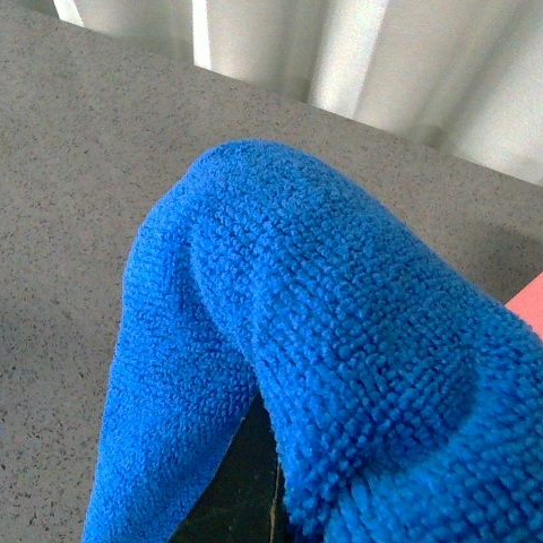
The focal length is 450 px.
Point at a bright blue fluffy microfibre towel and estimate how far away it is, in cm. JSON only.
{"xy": [428, 421], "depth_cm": 6.2}
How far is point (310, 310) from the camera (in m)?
0.068
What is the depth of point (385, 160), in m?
0.432
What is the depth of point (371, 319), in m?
0.067
